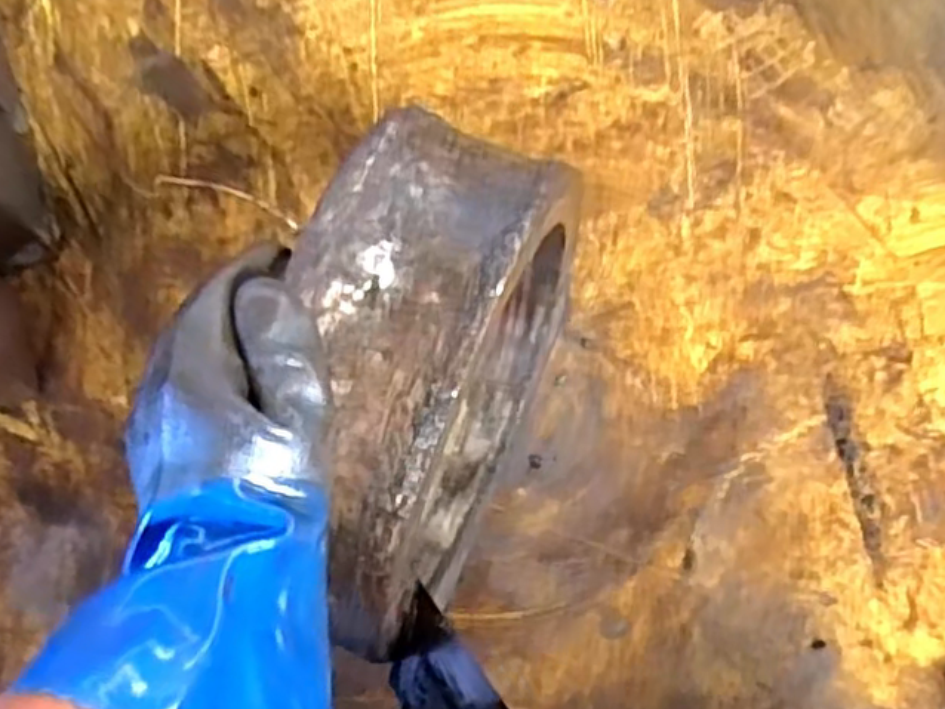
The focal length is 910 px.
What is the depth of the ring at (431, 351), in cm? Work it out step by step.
Edges: (550, 159), (344, 650)
Actual span ≈ 30.8 cm
Apparent span = √((550 − 344)² + (650 − 159)²) = 532 px
Depth = focal length × actual span ÷ apparent span = 910 × 30.8 ÷ 532 = 52.7 cm
